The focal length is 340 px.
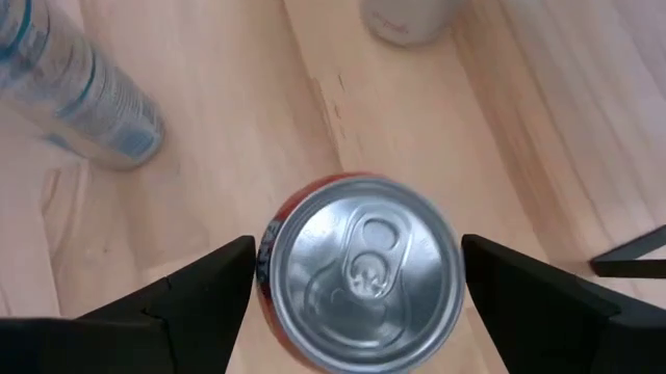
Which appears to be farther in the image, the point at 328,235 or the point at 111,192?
the point at 111,192

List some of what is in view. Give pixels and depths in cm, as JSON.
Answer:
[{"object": "upright red aluminium drink can", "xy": [362, 272], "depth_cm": 9.0}]

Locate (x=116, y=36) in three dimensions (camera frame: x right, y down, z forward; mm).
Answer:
(-148, -105, 230)

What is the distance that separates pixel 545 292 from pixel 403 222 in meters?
0.04

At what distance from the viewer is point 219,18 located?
0.24 meters

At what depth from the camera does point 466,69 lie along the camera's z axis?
0.25 m

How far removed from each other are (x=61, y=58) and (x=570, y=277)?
0.594 feet

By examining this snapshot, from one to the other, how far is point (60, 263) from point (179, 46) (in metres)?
0.16

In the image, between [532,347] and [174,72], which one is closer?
[532,347]

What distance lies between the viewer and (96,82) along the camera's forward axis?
14.9 centimetres

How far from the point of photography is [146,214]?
207 millimetres

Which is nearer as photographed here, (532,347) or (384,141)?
(532,347)

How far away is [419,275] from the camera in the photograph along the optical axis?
92 millimetres

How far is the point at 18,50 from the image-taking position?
113mm

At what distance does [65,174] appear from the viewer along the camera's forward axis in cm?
20.8

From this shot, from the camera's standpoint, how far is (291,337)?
8.4cm

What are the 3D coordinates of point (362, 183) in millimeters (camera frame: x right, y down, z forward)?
(9, -1, 93)

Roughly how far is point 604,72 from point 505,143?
0.11 meters
